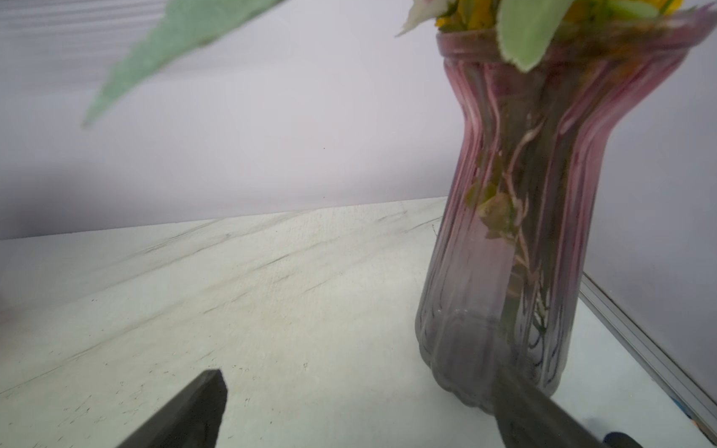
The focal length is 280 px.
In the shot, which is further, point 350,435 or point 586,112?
point 350,435

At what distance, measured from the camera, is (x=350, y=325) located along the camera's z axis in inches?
10.49

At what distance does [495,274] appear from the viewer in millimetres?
153

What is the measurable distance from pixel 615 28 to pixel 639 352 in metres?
0.245

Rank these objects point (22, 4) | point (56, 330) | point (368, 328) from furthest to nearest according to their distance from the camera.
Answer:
point (22, 4) → point (56, 330) → point (368, 328)

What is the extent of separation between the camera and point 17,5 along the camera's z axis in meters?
0.338

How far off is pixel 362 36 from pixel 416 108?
0.117m

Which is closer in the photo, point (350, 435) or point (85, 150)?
point (350, 435)

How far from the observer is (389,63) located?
392 millimetres

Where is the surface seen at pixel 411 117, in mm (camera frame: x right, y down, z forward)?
(79, -149, 427)

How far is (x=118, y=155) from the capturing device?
0.431 meters

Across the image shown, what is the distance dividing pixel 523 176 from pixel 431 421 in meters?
0.165

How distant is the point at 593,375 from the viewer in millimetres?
212

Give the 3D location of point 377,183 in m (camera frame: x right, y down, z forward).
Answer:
(0.030, -0.063, 0.473)

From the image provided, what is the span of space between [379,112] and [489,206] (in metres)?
0.320

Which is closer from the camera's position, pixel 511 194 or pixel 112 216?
pixel 511 194

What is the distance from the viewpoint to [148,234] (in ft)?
1.383

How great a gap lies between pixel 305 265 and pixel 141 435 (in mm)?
272

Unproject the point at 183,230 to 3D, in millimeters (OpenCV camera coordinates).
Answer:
(-265, 9, 423)

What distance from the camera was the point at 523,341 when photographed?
16.4cm

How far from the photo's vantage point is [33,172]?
0.435 meters

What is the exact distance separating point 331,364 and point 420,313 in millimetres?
83

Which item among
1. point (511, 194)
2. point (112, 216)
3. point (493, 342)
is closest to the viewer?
point (511, 194)
